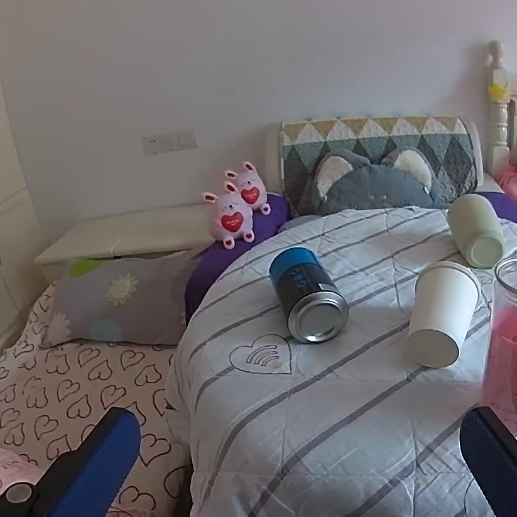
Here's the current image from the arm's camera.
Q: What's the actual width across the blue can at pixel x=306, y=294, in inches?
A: The width of the blue can at pixel x=306, y=294 is 2.3 in.
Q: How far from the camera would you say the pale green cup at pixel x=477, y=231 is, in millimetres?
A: The z-distance from the camera to the pale green cup at pixel x=477, y=231 is 466 mm.
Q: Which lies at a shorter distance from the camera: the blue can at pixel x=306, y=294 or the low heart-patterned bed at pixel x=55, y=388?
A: Of the blue can at pixel x=306, y=294 and the low heart-patterned bed at pixel x=55, y=388, the shallower in depth is the blue can.
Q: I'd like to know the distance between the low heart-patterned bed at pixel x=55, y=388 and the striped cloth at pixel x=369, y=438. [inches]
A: The Euclidean distance from the low heart-patterned bed at pixel x=55, y=388 to the striped cloth at pixel x=369, y=438 measures 41.9 in.
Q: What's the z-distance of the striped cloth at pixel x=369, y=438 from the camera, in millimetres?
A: The estimated depth of the striped cloth at pixel x=369, y=438 from the camera is 294 mm.
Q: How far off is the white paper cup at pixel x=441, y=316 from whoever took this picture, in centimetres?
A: The distance from the camera to the white paper cup at pixel x=441, y=316 is 33.6 cm.
